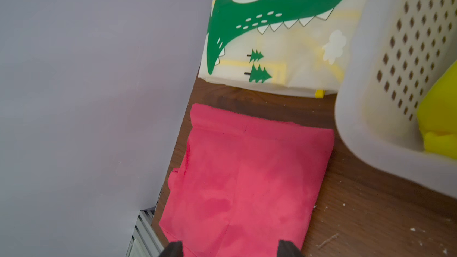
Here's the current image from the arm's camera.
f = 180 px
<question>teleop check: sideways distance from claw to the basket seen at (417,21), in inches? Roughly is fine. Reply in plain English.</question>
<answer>Taken left-right from the claw, the basket seen at (417,21) is located 5in right.</answer>
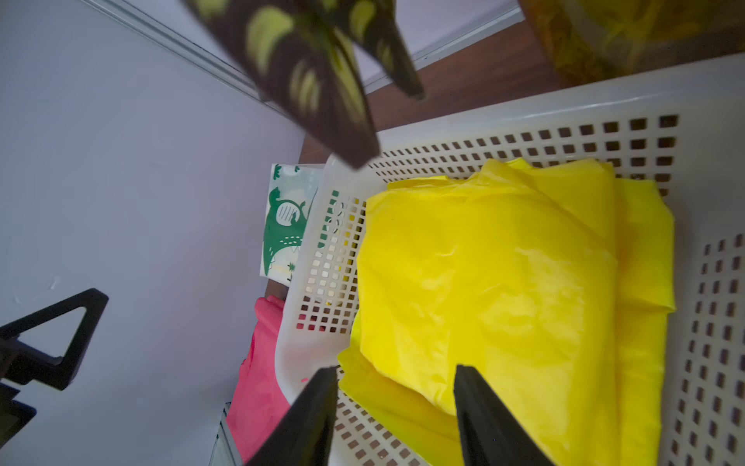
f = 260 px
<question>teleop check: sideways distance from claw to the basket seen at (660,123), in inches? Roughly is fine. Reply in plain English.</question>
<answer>Taken left-right from the claw, the basket seen at (660,123) is located 5in right.</answer>
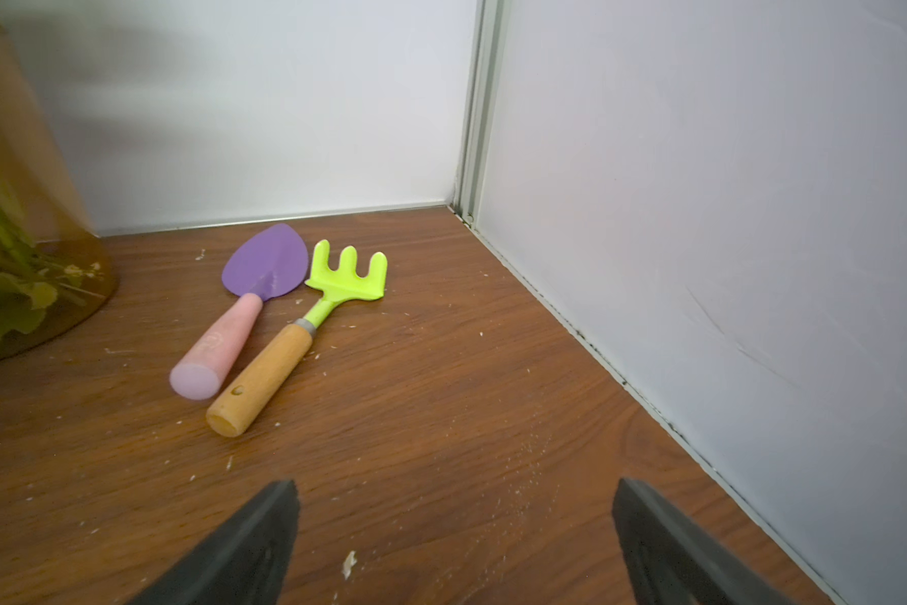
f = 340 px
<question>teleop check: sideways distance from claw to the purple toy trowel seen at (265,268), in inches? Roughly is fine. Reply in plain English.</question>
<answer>Taken left-right from the claw, the purple toy trowel seen at (265,268) is located 7in left.</answer>
